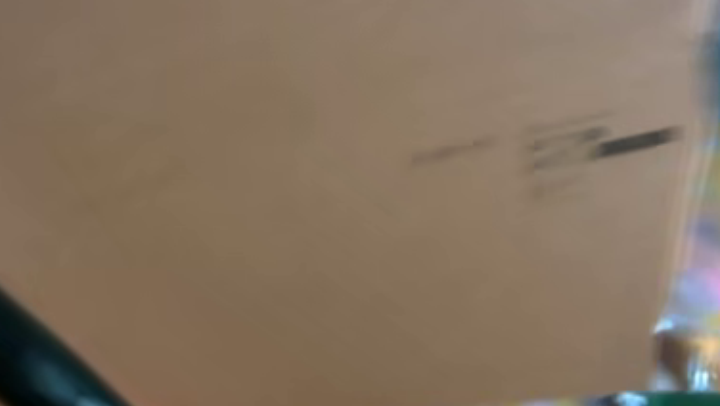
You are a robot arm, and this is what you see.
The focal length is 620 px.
farther one between the spot at pixel 669,110 and the spot at pixel 475,385 = the spot at pixel 475,385
more distant: the spot at pixel 512,159 or the spot at pixel 184,301 = the spot at pixel 184,301
the spot at pixel 458,265 z distance from camera = 72.2 centimeters
the spot at pixel 299,16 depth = 45.3 centimeters
